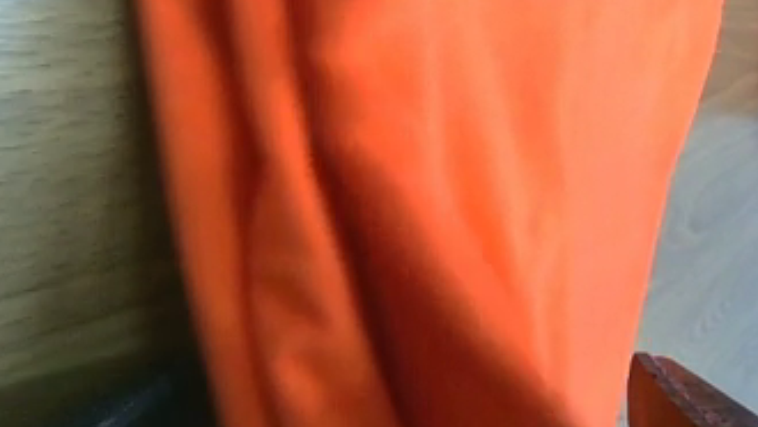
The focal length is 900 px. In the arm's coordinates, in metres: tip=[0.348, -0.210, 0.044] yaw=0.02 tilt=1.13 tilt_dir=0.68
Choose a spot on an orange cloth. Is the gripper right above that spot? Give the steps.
Orange cloth: pixel (432, 1)
Going straight down, the gripper lands at: (258, 336)
Gap right in the image ~ 0.011 m
Gap up in the image ~ 0.059 m
Image right, in the arm's axes = (cos(yaw), sin(yaw)) = (cos(0.02), sin(0.02)) = (1.000, 0.020)
Image up, in the arm's axes = (-sin(yaw), cos(yaw)) = (-0.020, 1.000)
Move = gap right * image right + gap up * image up = 0.011 * (1.000, 0.020) + 0.059 * (-0.020, 1.000) = (0.010, 0.059) m
Target = tip + move = (0.348, -0.210) + (0.010, 0.059) = (0.358, -0.151) m
Distance to move = sqrt(0.010**2 + 0.059**2) = 0.060 m
Lined up (within 0.02 m)? 0.060 >= 0.02, so no
